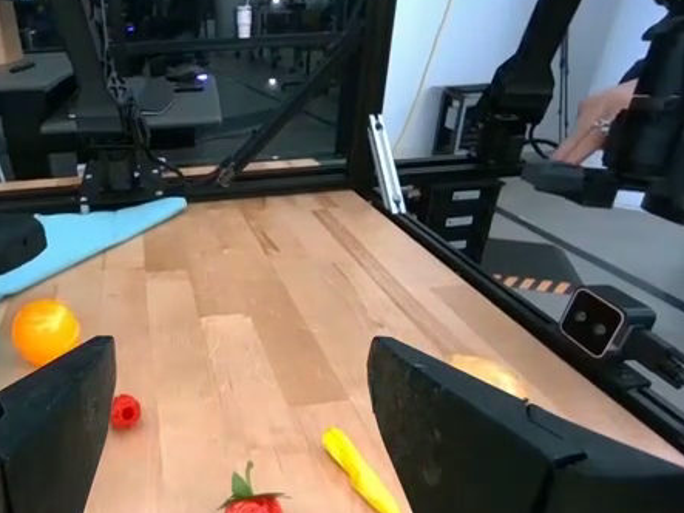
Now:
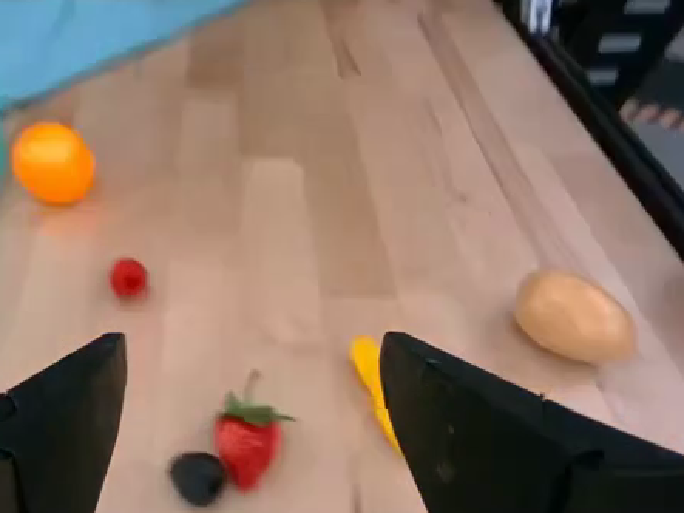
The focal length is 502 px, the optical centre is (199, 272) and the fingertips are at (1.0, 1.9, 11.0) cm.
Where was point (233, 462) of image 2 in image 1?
out of view
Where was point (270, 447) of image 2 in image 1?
out of view
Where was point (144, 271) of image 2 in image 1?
[137, 403]
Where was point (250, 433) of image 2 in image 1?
[256, 505]
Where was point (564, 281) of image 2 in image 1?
[466, 360]
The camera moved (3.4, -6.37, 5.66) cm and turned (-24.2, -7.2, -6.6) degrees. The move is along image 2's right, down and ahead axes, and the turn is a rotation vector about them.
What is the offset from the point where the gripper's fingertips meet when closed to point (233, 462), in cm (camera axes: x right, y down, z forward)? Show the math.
In image 1: out of view, so can't triangulate
Estimated depth ≈ 23.3 cm
Right of the camera = (x - centre x) * depth / focal length = (233 - 199) * 23.3 / 502 = 1.6 cm
Down from the camera = (y - centre y) * depth / focal length = (462 - 272) * 23.3 / 502 = 8.8 cm
Offset = (right, down, depth) - fingertips = (1.6, 8.8, 23.3) - (1.0, 1.9, 11.0) = (0.6, 6.9, 12.3) cm
Between the fingers? no
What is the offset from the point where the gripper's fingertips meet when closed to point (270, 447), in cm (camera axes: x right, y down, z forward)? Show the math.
In image 1: out of view, so can't triangulate
Estimated depth ≈ 23.2 cm
Right of the camera = (x - centre x) * depth / focal length = (270 - 199) * 23.2 / 502 = 3.3 cm
Down from the camera = (y - centre y) * depth / focal length = (447 - 272) * 23.2 / 502 = 8.1 cm
Offset = (right, down, depth) - fingertips = (3.3, 8.1, 23.2) - (1.0, 1.9, 11.0) = (2.3, 6.2, 12.2) cm
Between the fingers? no
